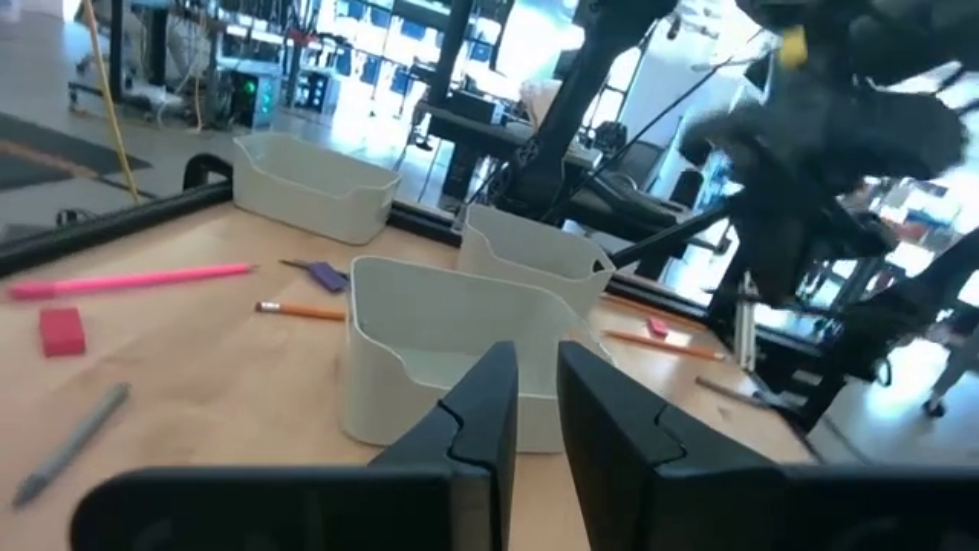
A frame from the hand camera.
Input: Would a leftward sideways sweep of the gripper, in the camera's view, be the direction that could clip the grey crayon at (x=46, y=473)?
Output: Yes.
Input: Someone directly behind the camera, looking where it looks, wants to face the red eraser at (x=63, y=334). Should they turn right or left?
Output: Left.
Input: As the camera sees it, on which side, right or left, is the grey crayon free to be touched without a sideways swipe also catching the orange pencil at (x=300, y=311)?
Output: Left.
Input: If the image is revealed gradually from the bottom up, which of the orange pencil at (x=300, y=311) or the grey crayon appears last?
Output: The orange pencil.
Input: Would pushing the orange pencil at (x=300, y=311) to the right, as seen from the camera, move it toward the red eraser?
Output: No.
Input: If the gripper pulled the pink pencil at (x=32, y=290) sideways toward itself, which way would the pink pencil at (x=32, y=290) slide, left or right, from the camera's view?
Output: Right.
